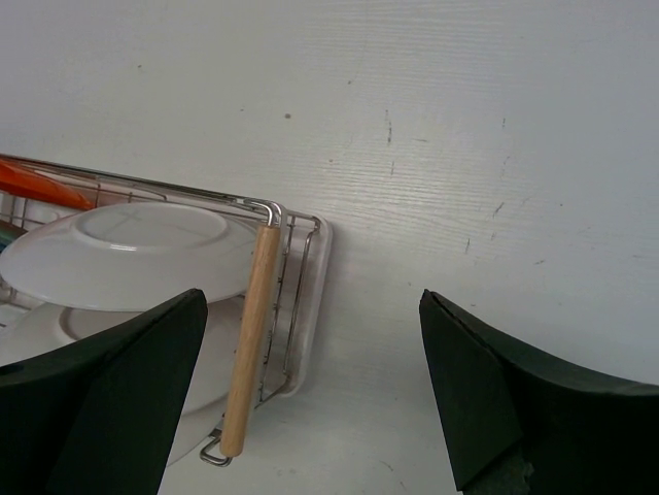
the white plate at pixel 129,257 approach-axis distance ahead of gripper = 80 millimeters
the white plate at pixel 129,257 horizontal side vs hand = left
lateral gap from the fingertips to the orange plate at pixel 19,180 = 270 millimeters to the left
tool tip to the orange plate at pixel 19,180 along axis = 189 millimeters
